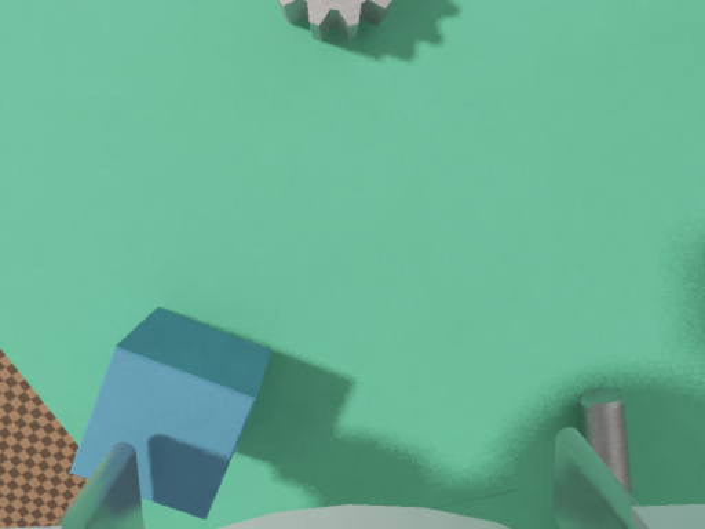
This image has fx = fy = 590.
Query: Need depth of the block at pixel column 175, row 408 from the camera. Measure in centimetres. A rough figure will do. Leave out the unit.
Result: 13
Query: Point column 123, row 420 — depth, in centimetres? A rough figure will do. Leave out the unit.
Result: 13
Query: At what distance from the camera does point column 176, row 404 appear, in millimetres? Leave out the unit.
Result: 130
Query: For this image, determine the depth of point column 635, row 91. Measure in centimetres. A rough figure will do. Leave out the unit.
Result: 15
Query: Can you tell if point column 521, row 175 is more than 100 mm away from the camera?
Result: yes
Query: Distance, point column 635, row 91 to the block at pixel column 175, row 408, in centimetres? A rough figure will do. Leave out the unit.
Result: 14
